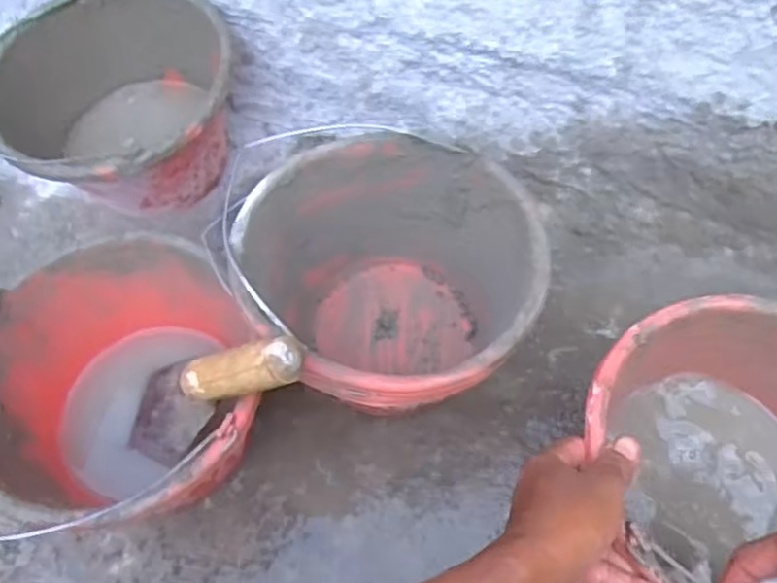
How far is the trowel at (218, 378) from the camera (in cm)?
56.2
